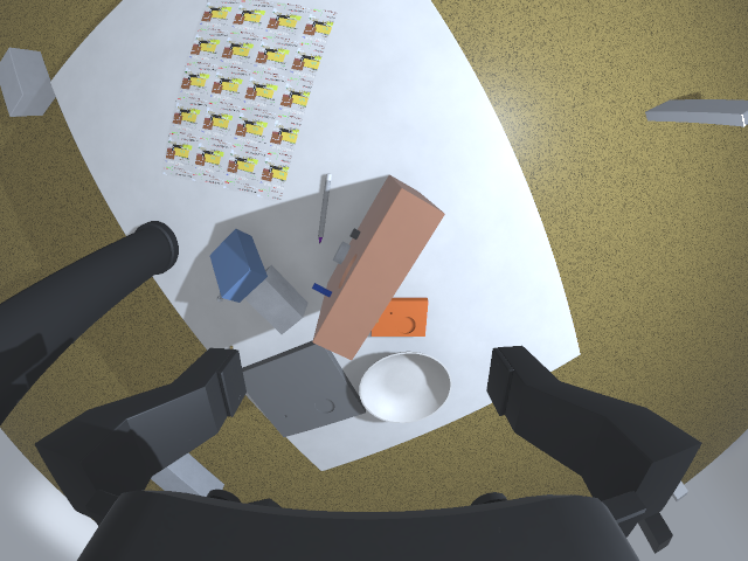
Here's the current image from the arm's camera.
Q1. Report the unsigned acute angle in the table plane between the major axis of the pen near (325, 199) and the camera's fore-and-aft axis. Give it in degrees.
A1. 13

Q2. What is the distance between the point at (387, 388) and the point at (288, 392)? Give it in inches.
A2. 7.2

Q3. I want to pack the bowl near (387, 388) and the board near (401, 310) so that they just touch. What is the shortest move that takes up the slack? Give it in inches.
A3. 1.0

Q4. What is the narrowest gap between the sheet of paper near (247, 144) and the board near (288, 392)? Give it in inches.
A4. 9.2

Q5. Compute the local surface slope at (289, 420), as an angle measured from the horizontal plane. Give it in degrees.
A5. 1

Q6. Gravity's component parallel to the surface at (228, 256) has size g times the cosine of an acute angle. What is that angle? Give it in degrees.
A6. 45

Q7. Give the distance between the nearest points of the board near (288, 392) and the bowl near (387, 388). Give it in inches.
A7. 0.7

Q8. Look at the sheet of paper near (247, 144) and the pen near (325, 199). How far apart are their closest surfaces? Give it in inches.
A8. 2.2

